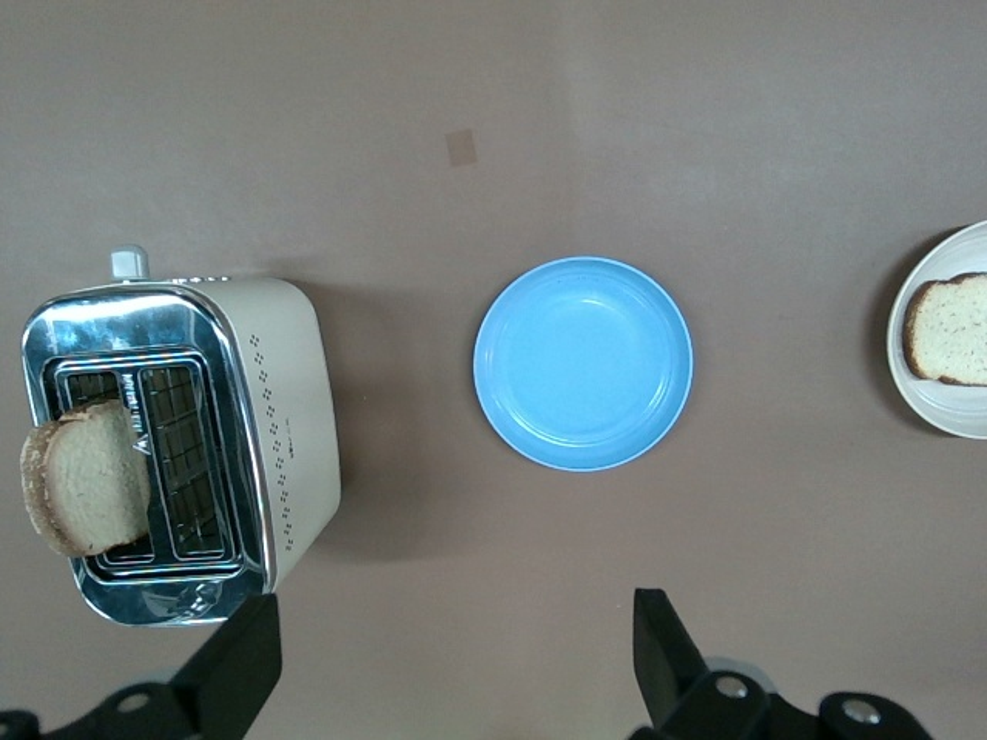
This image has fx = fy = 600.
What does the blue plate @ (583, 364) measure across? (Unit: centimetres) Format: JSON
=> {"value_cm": 20.0}
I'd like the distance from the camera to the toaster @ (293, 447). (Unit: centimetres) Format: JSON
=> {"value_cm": 46.7}
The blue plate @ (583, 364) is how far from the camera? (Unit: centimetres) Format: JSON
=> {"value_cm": 55.7}
